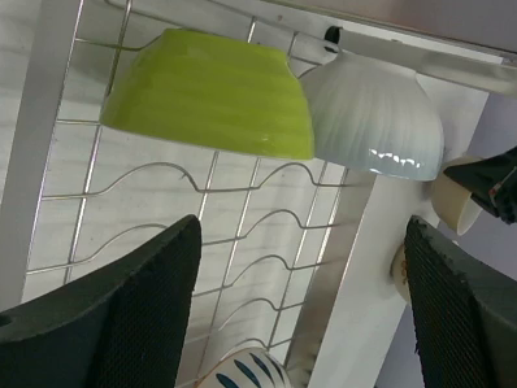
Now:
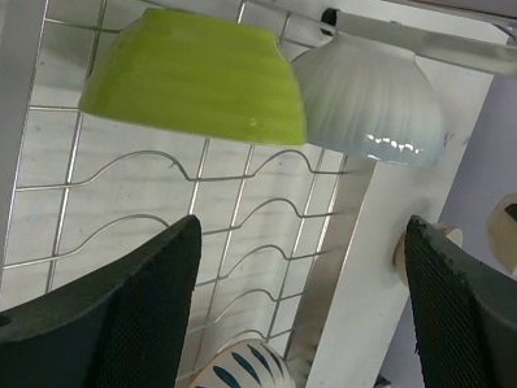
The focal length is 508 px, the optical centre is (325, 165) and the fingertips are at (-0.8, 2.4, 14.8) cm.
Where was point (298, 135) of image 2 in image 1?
[307, 150]
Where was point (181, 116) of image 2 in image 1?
[195, 130]
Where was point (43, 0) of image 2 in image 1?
[73, 22]
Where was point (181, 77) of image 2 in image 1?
[199, 94]
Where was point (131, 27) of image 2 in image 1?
[151, 46]
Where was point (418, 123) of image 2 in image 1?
[419, 139]
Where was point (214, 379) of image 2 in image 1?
[217, 386]
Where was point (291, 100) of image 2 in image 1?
[301, 117]
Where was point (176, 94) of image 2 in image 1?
[194, 110]
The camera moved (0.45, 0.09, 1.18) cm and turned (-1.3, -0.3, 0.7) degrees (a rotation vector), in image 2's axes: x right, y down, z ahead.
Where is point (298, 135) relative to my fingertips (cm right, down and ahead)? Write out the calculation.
In image 1: (307, 150)
Lens distortion: small, but the point shifts too little to triangulate reliably
Depth: about 22.1 cm
Right of the camera = (x - centre x) * depth / focal length = (298 - 325) * 22.1 / 508 = -1.2 cm
Down from the camera = (y - centre y) * depth / focal length = (135 - 165) * 22.1 / 508 = -1.3 cm
From the fingertips = (right, down, depth) - fingertips = (-1.2, -1.3, 22.1) - (-0.8, 2.4, 14.8) = (-0.4, -3.7, 7.3) cm
Between the fingers? no
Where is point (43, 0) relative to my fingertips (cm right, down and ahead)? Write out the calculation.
In image 1: (73, 22)
Lens distortion: small
Corrected for the turn = (73, 22) rotated by (1.3, 0.3, -0.7) degrees = (73, 13)
Shift in x = 73 - 43 = 30 px
Pixels from centre = 73 - 325 = -252 px
Depth = (focal length * move right - pixels from centre * move ahead) / shift = (508 * 0.45 - (-252) * 1.18) / 30 = (228.6 - (-297.36)) / 30 = 525.96 / 30 = 17.5 cm
Right of the camera = (x - centre x) * depth / focal length = (43 - 325) * 17.5 / 508 = -9.7 cm
Down from the camera = (y - centre y) * depth / focal length = (0 - 165) * 17.5 / 508 = -5.7 cm
From the fingertips = (right, down, depth) - fingertips = (-9.7, -5.7, 17.5) - (-0.8, 2.4, 14.8) = (-8.9, -8.1, 2.7) cm
Between the fingers? no
